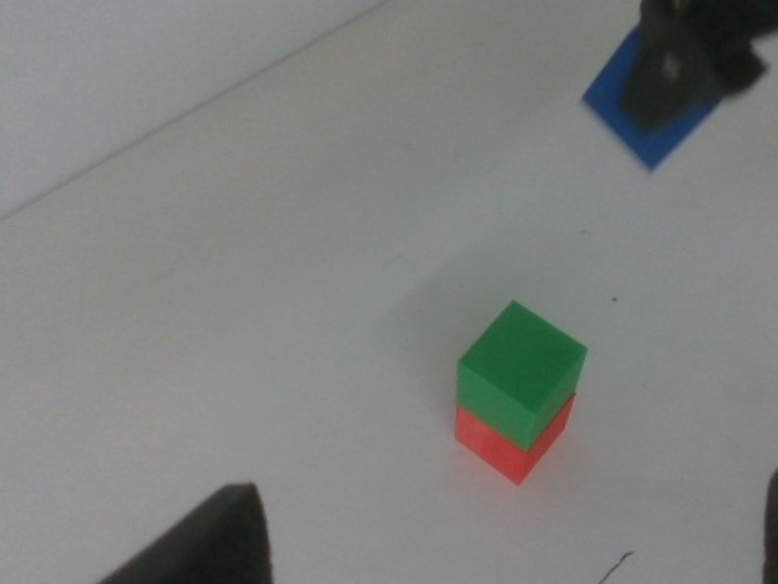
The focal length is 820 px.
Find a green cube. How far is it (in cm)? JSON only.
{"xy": [518, 370], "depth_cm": 42.6}
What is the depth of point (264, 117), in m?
0.67
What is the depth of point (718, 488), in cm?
51.3
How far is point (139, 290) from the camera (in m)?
0.58
